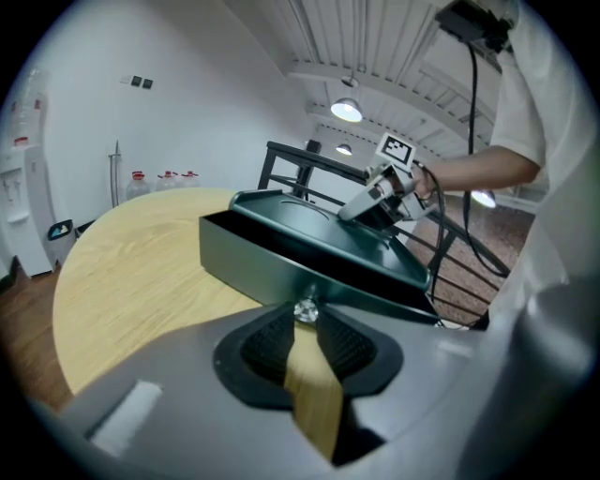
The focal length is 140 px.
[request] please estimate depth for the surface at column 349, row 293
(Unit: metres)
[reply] 0.117 m
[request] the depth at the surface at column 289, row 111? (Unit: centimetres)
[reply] 265.0 cm
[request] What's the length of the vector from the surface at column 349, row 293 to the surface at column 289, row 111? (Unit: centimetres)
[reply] 397.0 cm
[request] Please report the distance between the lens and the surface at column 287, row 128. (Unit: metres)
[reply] 3.043 m
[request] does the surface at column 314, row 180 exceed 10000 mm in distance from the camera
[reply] no
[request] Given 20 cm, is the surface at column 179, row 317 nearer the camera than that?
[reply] yes
